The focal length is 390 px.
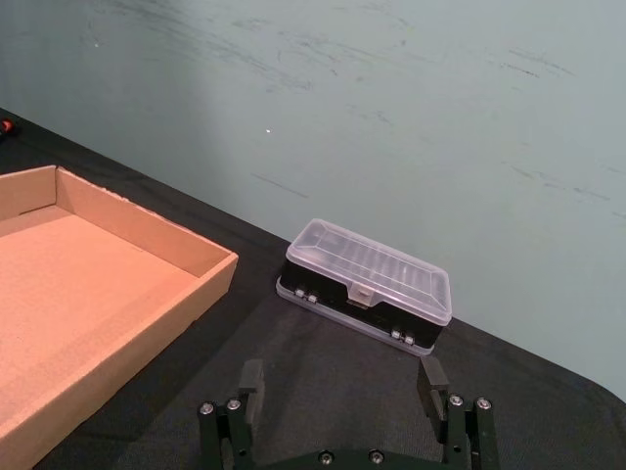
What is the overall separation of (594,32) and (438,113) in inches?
8.31

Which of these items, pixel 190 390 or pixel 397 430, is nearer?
pixel 190 390

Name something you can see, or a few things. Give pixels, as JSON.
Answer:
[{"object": "clear lid", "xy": [366, 284]}]

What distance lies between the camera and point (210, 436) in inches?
4.83

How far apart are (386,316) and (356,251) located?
2.86 inches

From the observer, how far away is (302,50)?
634mm

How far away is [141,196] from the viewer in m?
0.44

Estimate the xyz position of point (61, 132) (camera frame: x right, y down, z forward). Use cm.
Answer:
(-57.8, -23.7, 87.8)

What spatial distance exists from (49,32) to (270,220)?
1.992 feet

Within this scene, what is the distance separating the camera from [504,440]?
29.6 cm

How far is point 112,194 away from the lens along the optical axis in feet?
1.14

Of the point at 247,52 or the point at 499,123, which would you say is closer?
the point at 499,123

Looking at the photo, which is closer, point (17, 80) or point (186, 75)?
point (186, 75)

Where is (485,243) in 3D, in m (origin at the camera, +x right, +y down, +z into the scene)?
(0.289, 0.013, 0.641)

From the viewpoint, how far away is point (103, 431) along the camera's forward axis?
207 millimetres

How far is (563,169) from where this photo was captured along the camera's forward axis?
565 millimetres

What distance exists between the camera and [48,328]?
0.821 feet

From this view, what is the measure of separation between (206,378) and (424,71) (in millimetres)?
533
